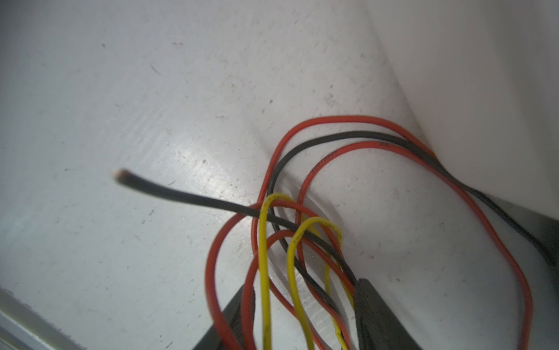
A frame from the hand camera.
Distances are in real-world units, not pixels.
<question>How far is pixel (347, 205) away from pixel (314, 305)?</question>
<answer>That's roughly 60 millimeters.</answer>
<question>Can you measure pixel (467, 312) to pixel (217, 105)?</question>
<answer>I get 176 millimeters.</answer>
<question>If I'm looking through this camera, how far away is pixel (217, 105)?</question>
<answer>Maybe 102 millimeters.</answer>
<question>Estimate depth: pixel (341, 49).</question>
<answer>Around 98 millimeters.</answer>
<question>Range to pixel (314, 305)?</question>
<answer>116 millimeters.</answer>
